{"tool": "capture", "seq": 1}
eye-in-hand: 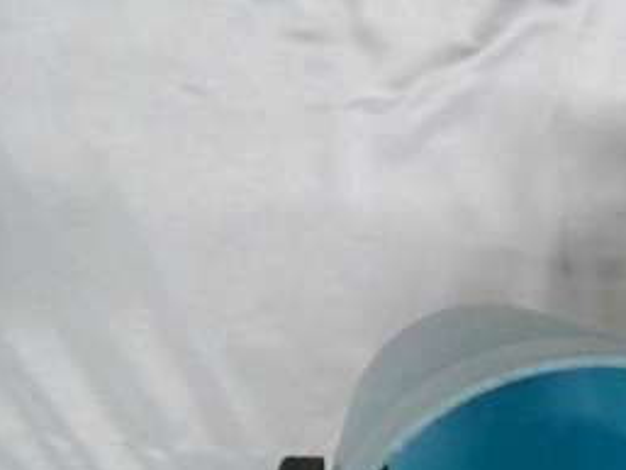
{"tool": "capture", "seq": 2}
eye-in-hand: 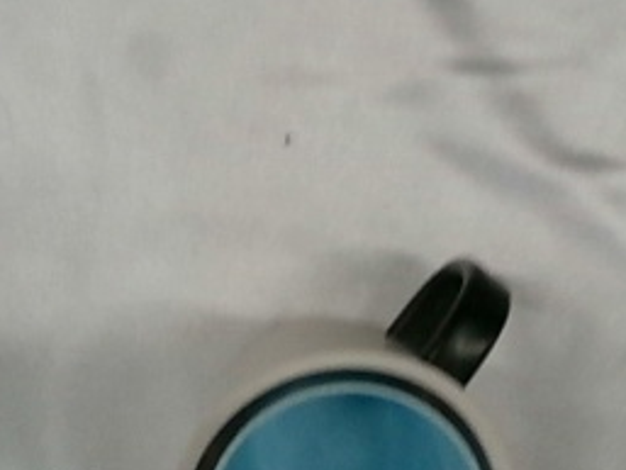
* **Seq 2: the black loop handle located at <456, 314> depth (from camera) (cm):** 28
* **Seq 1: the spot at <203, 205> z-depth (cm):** 49
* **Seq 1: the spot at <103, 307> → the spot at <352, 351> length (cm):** 13
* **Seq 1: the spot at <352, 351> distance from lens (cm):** 51
